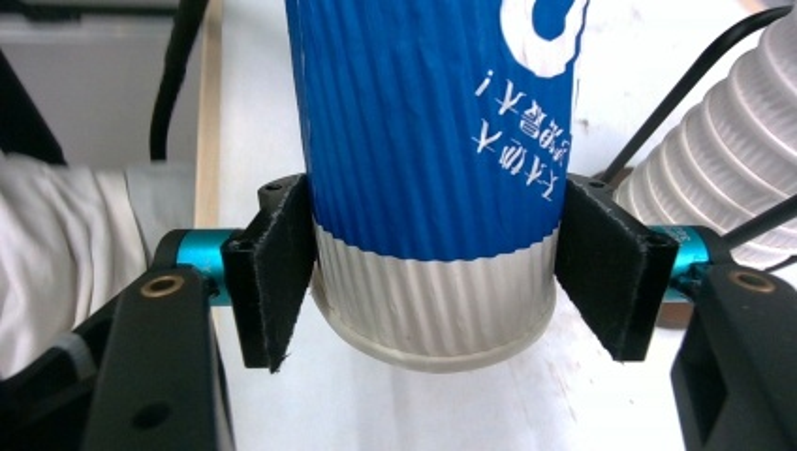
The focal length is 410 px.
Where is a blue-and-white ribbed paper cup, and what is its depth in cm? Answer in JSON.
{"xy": [435, 77], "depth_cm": 7.0}
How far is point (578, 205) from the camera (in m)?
0.093
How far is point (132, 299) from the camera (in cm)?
6.5
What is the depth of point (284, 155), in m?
0.264
